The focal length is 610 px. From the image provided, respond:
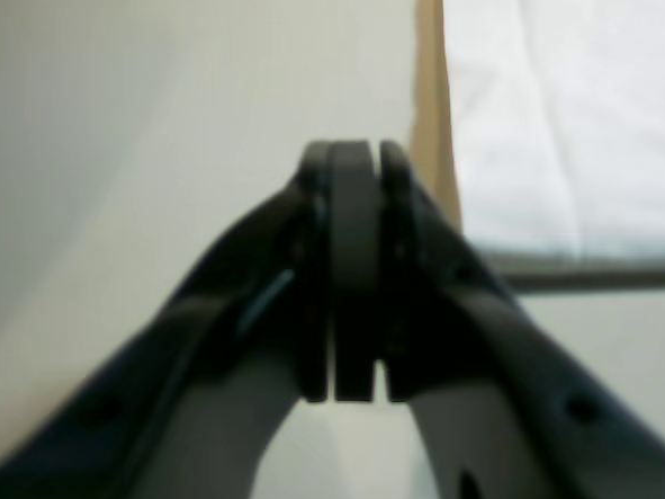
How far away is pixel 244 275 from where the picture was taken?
0.084m

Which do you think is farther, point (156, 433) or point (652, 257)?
point (652, 257)

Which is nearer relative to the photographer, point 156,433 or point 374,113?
point 156,433

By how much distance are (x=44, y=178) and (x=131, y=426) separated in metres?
0.226

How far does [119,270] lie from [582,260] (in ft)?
0.485

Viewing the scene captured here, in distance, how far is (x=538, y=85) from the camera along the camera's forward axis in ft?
0.680

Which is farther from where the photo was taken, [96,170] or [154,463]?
[96,170]

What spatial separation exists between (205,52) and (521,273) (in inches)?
7.44

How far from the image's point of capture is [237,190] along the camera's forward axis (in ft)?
0.723

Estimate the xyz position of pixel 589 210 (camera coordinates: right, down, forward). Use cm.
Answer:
(7.3, -1.1, 17.1)

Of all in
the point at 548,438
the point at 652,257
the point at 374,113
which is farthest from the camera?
the point at 374,113

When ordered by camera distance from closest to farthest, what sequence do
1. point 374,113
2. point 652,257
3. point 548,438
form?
point 548,438, point 652,257, point 374,113

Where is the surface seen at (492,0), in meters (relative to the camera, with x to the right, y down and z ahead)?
(0.066, -0.103, 0.245)

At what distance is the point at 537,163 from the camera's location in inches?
7.27

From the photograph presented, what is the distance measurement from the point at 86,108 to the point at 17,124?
3.7 cm

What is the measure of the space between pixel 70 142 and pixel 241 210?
0.104m

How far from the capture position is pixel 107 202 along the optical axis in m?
0.236

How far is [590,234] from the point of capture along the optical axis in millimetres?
166

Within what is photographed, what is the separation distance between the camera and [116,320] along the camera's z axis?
19.8cm

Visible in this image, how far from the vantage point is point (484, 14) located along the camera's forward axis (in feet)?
0.788

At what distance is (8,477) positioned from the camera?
55 mm

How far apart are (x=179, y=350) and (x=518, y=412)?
0.122 feet

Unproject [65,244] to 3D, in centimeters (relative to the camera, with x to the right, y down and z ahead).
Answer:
(-9.7, -0.2, 22.7)
